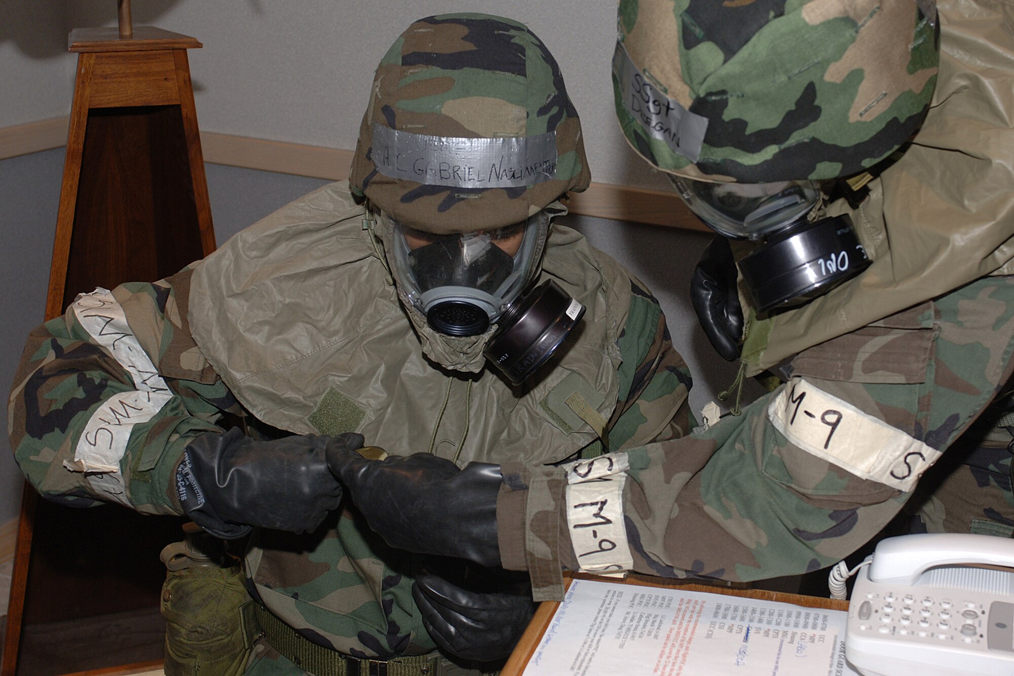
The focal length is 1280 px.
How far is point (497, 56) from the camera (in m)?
1.351
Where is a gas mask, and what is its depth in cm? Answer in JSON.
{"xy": [481, 295], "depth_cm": 137.1}
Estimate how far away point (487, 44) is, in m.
1.356
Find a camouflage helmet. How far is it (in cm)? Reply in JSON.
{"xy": [468, 127], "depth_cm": 131.4}
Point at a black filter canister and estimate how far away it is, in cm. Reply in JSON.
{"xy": [803, 263], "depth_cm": 116.0}
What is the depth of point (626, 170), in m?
1.875
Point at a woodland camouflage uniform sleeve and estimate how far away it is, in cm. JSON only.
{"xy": [113, 398], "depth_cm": 139.4}
